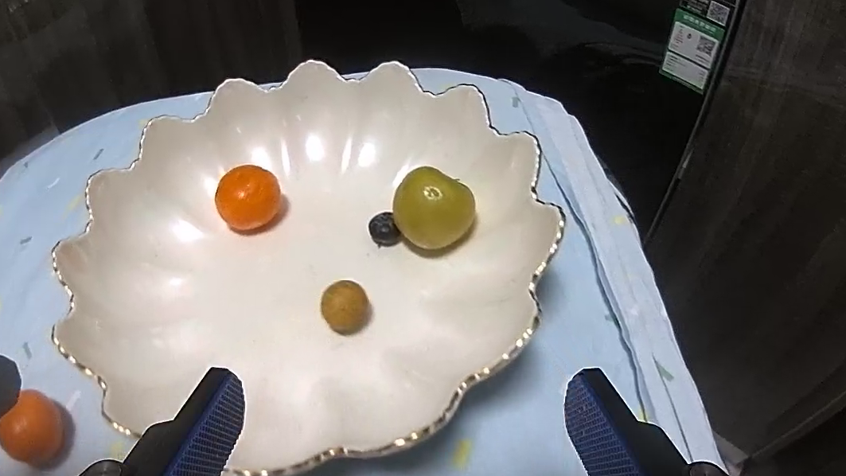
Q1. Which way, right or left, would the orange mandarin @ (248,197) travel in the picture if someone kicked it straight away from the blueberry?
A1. left

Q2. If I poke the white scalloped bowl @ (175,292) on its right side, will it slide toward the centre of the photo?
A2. no

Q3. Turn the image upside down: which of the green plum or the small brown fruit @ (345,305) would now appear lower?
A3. the green plum

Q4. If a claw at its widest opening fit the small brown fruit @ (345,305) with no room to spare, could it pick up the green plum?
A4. no

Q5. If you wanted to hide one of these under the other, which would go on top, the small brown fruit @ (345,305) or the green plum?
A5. the green plum

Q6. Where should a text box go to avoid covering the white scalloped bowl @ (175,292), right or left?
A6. right

